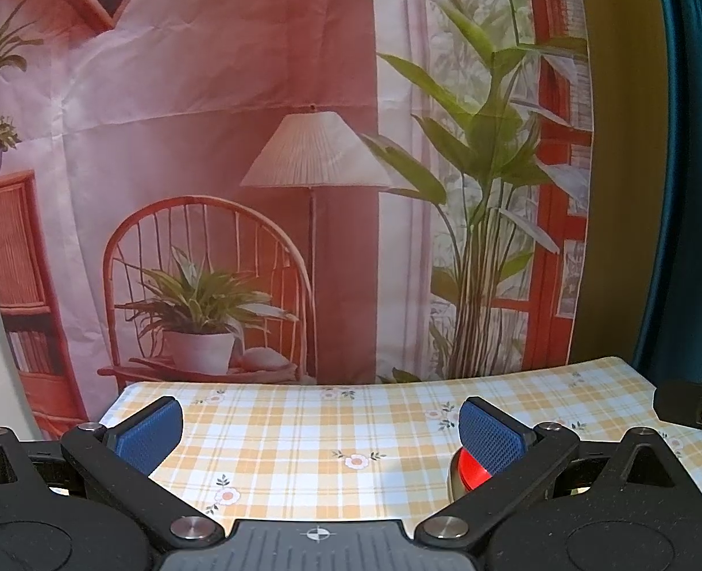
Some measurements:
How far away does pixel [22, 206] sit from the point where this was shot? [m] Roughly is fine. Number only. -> 0.66
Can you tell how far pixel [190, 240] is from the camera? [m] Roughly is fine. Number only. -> 0.70
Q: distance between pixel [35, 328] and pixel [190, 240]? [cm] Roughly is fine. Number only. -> 44
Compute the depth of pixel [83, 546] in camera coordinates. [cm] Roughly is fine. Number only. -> 5
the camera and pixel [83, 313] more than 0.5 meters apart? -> yep
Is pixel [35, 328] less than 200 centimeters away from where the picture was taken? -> yep
